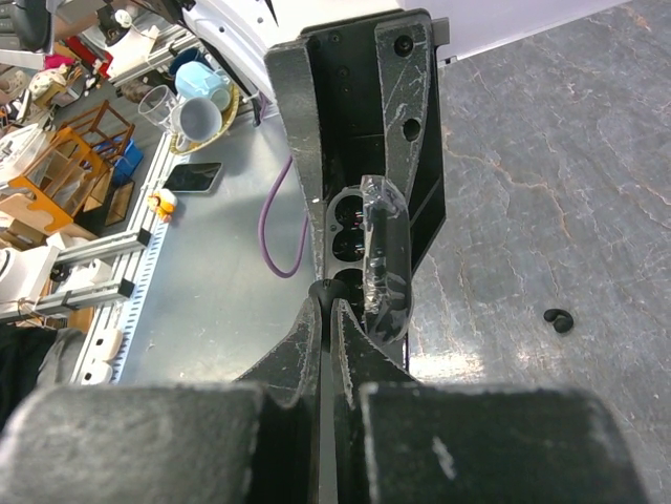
| Euclidean distance point (433, 40) to point (107, 176) (cm) | 281.1 |
| point (427, 371)/point (107, 176) closer to camera | point (427, 371) |
| greater camera distance (point (412, 363), point (510, 18)) | point (510, 18) |
| camera depth of point (536, 246) (cm) | 45.4 |
| point (478, 134) depth (cm) | 56.4 |
| point (433, 40) range from camera (cm) | 16.8 |
| Distance (point (478, 134), point (536, 246)) (cm) | 19.2 |
